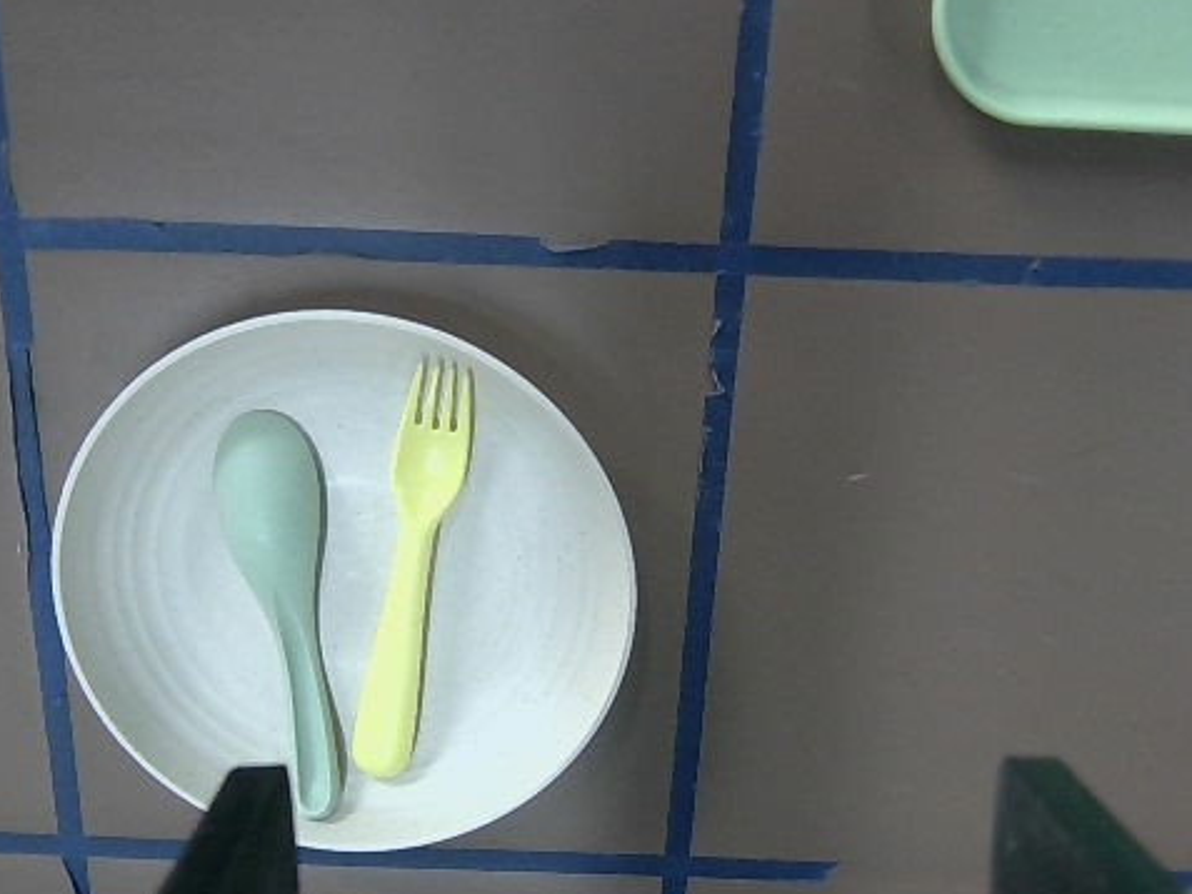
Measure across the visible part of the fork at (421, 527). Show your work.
True size: about 15.3 cm
Opposite edges: (385, 774), (445, 364)
Size in the image = sqrt((445 - 385)^2 + (774 - 364)^2) = 414 px
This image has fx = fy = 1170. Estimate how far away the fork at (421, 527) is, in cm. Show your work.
Depth = focal length * true size / size in the image = 1170 * 15.3 / 414 = 43.2 cm
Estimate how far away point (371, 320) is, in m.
0.37
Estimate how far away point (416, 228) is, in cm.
38.3
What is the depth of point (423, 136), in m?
0.37
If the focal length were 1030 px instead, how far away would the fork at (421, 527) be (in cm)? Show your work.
Depth = focal length * true size / size in the image = 1030 * 15.3 / 414 = 38.1 cm
